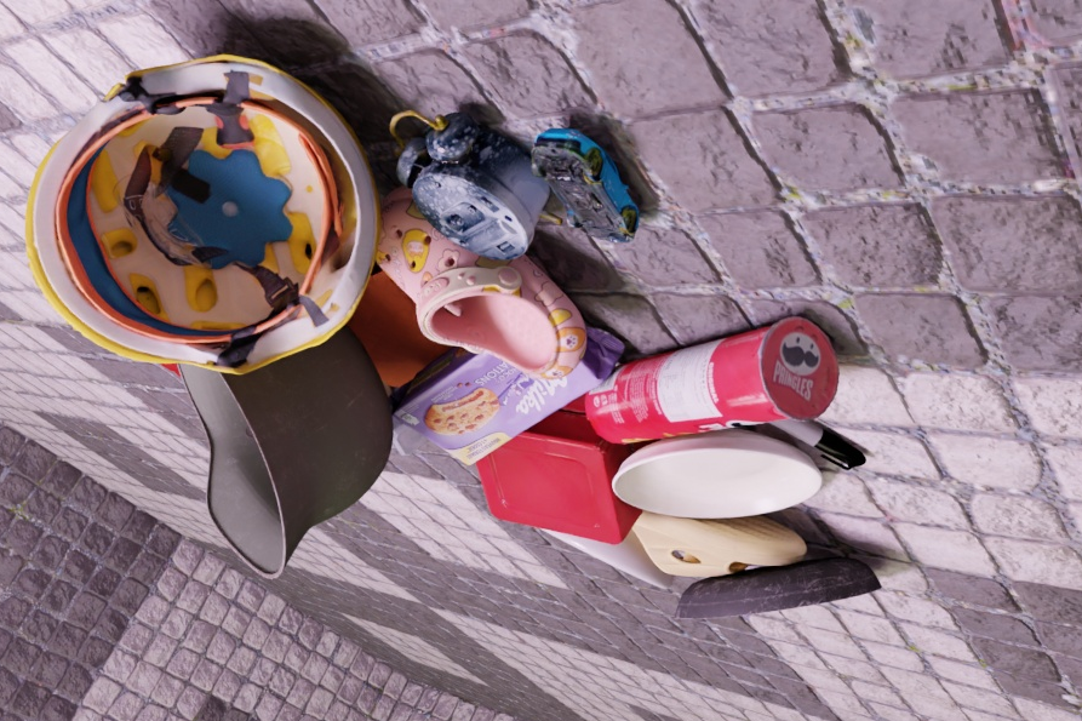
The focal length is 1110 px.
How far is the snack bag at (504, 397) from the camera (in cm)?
95.3
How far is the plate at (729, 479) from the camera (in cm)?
97.8
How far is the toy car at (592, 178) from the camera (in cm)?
71.8
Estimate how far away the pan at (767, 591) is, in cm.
118.2
